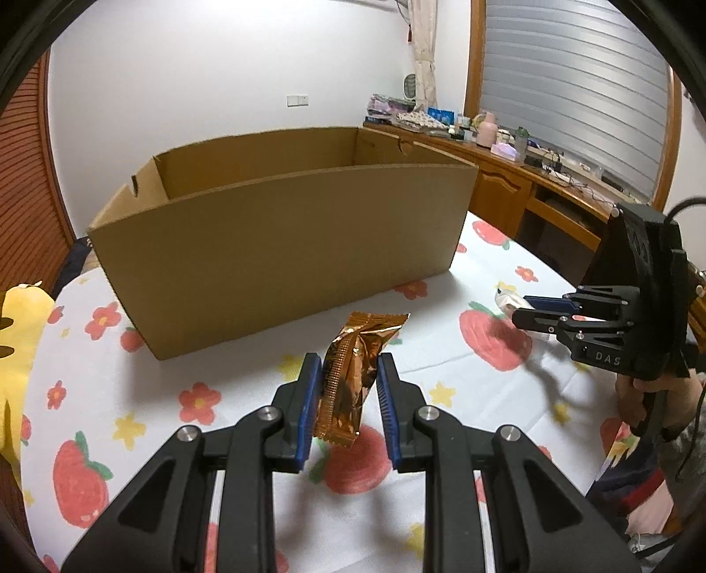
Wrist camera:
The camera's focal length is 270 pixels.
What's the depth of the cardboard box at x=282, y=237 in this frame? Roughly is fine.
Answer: approx. 0.16 meters
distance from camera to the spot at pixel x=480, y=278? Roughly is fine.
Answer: approx. 0.28 meters
